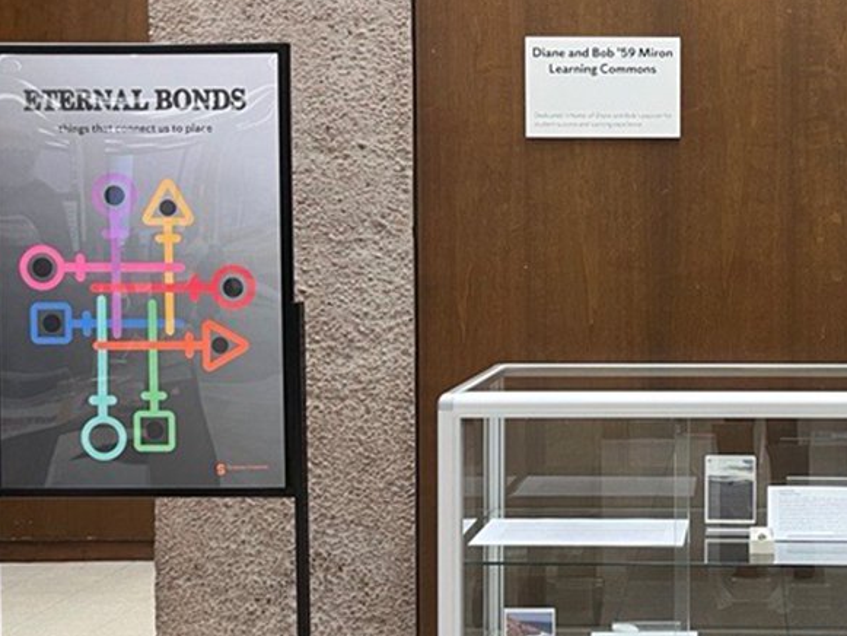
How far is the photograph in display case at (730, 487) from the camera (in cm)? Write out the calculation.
Edges: (730, 454), (730, 528)
Real span ≈ 13.6 cm
Span in pixels = 528 - 454 = 74 px
Focal length ≈ 2060 px
Distance = focal length · real span / span in pixels = 2060 · 13.6 / 74 = 378.6 cm
